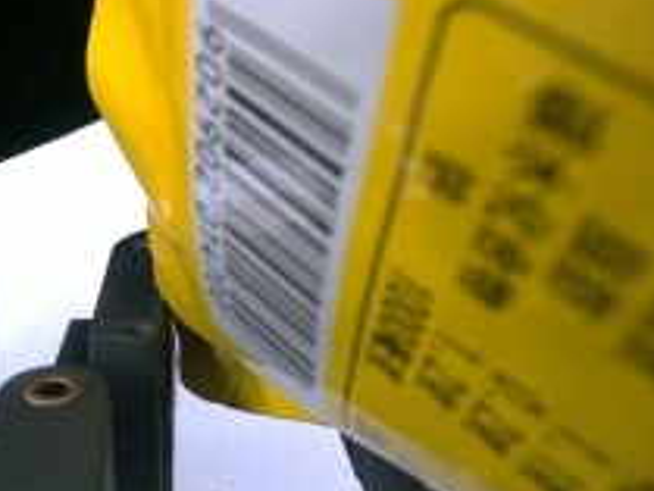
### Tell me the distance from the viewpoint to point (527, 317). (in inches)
2

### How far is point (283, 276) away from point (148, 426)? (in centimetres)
3

